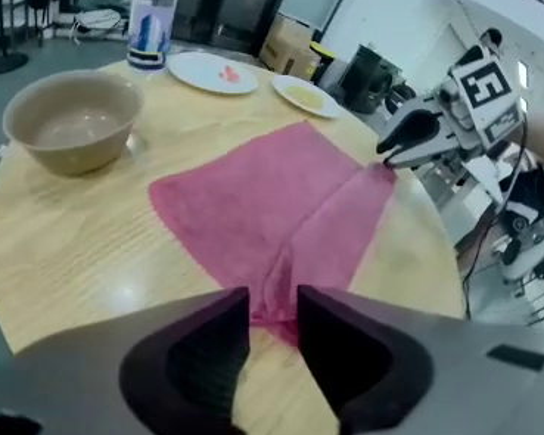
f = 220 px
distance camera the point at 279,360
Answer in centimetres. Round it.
14 centimetres
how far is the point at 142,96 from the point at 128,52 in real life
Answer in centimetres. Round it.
17 centimetres
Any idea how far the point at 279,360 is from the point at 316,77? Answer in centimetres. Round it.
336 centimetres
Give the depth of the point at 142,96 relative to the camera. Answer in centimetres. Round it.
16 centimetres
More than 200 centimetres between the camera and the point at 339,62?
Yes
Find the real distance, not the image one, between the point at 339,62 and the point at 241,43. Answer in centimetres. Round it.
145 centimetres
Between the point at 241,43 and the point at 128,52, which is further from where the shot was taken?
The point at 241,43
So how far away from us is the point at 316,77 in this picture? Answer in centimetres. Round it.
272 centimetres
